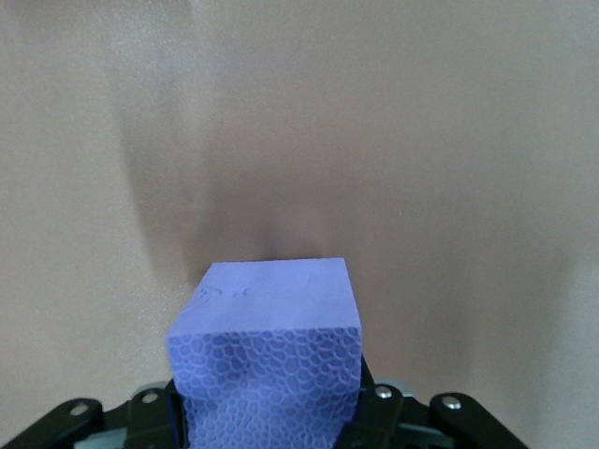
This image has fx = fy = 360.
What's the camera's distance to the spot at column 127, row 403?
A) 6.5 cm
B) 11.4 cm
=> B
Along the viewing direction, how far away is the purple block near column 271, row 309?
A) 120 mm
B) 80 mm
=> A
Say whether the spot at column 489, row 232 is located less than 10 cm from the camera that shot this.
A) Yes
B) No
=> B
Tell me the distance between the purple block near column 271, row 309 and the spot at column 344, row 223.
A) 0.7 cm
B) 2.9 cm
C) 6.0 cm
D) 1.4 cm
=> C
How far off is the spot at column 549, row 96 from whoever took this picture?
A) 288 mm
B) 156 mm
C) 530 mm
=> B
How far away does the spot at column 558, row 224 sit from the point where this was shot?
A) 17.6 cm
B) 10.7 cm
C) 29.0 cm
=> A
